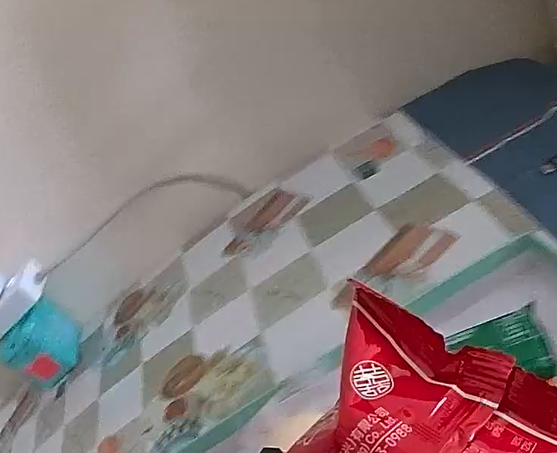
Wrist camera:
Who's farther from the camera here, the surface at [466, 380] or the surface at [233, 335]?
The surface at [233, 335].
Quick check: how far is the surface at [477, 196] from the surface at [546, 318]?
About 0.14 m.
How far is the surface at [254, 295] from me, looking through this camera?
About 0.41 m.
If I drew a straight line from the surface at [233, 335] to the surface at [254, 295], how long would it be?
About 0.04 m.
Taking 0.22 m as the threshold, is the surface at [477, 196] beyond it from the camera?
Yes.
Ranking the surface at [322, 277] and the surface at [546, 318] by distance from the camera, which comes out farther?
The surface at [322, 277].
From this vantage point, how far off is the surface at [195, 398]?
About 0.35 m.
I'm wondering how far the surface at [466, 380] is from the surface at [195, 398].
About 0.31 m.
